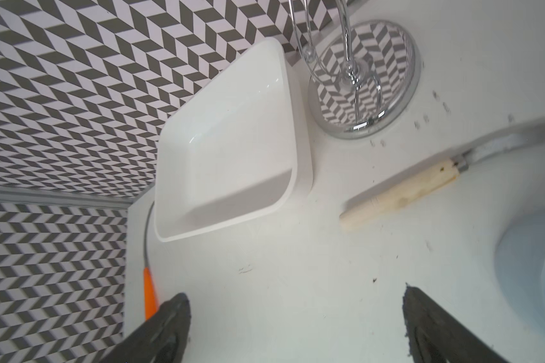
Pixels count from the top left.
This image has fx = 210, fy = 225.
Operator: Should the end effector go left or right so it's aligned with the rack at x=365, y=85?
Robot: My answer: right.
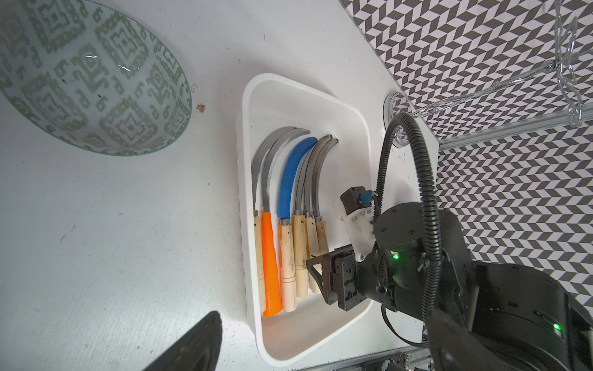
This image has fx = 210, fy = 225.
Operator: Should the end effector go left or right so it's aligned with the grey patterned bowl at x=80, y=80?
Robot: My answer: left.
